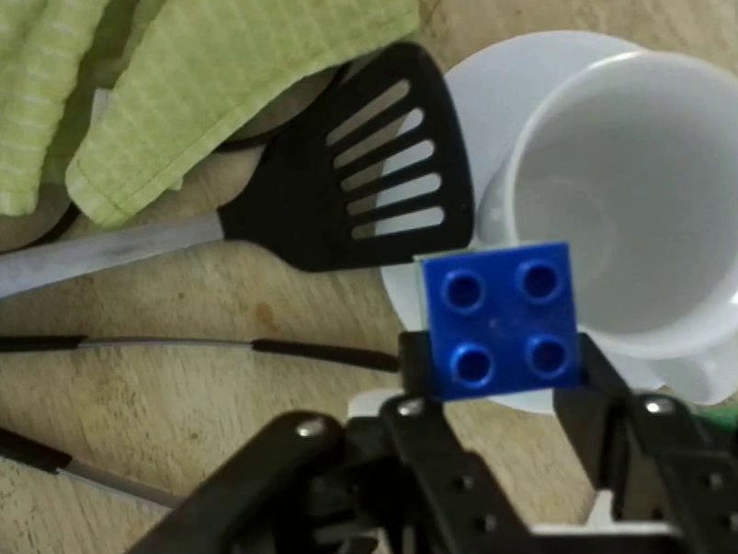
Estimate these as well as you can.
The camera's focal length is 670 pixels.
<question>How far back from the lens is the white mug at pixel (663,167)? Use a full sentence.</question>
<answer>The z-distance from the camera to the white mug at pixel (663,167) is 26.1 centimeters.</answer>
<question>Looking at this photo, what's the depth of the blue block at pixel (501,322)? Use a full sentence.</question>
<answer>From the viewpoint of this photo, the blue block at pixel (501,322) is 14.9 centimeters away.</answer>
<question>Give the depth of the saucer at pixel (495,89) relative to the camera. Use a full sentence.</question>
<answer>From the viewpoint of this photo, the saucer at pixel (495,89) is 30.9 centimeters away.</answer>
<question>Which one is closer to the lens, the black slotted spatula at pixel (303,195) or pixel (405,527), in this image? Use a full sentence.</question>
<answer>Between the black slotted spatula at pixel (303,195) and pixel (405,527), the one closer to the camera is pixel (405,527).</answer>
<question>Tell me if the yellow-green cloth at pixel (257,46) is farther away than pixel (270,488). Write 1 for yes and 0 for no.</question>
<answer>1</answer>
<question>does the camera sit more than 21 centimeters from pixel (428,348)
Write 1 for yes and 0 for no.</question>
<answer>0</answer>
